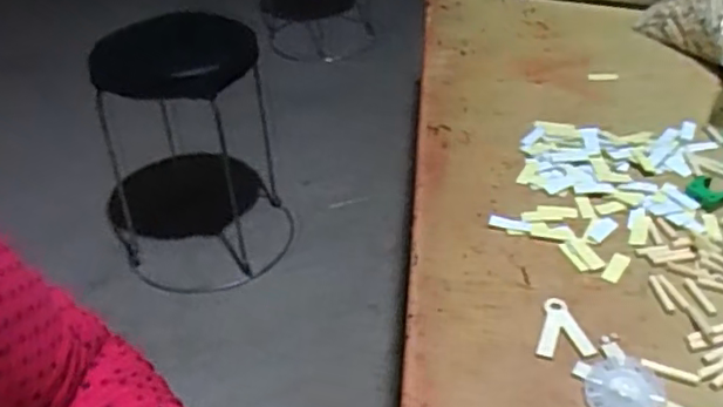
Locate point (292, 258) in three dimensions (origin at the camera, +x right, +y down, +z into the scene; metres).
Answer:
(-0.142, 0.114, 1.549)

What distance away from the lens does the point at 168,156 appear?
158.1cm

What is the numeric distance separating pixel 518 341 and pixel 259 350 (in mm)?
994

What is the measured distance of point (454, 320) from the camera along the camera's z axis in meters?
0.41

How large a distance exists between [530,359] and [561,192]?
0.15 metres

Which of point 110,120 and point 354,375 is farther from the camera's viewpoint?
point 110,120

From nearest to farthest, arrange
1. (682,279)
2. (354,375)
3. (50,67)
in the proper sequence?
(682,279), (354,375), (50,67)

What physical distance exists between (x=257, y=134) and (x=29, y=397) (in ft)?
4.39

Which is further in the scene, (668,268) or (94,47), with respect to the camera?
(94,47)

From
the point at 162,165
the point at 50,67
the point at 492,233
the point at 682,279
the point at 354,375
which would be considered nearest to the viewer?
the point at 682,279

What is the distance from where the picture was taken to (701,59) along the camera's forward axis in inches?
25.45

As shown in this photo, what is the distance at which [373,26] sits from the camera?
2113mm

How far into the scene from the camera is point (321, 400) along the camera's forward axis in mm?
1245

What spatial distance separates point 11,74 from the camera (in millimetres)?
1442

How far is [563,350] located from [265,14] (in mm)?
2106

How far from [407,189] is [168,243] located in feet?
1.79

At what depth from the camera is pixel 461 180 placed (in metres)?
0.52

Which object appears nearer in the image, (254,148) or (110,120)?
(110,120)

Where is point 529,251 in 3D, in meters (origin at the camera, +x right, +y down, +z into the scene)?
(0.107, 0.031, 0.463)

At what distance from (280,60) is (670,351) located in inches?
72.14

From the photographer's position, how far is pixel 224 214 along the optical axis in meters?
1.53

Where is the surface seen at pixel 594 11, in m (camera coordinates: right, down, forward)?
(0.239, -0.198, 0.736)

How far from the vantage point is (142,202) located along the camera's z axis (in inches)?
62.29
